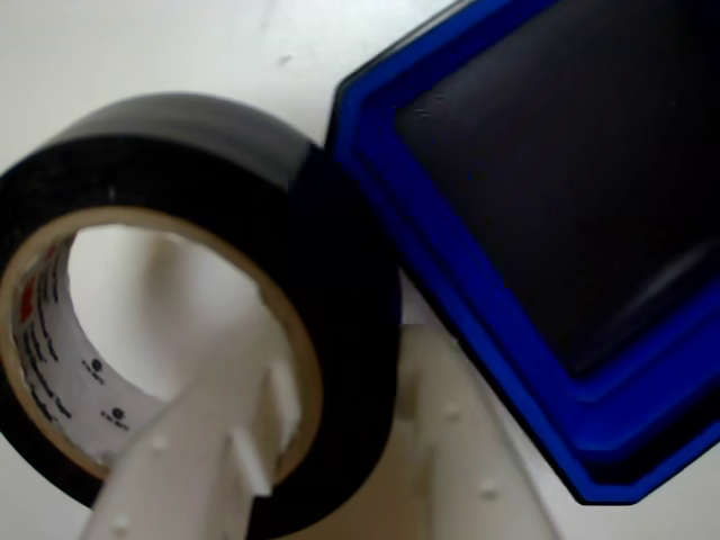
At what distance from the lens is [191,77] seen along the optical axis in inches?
5.39

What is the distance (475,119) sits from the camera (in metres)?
0.141

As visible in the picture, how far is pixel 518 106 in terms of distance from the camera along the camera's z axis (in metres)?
0.140

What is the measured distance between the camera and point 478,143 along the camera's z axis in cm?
14.4

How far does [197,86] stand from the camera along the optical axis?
138 millimetres
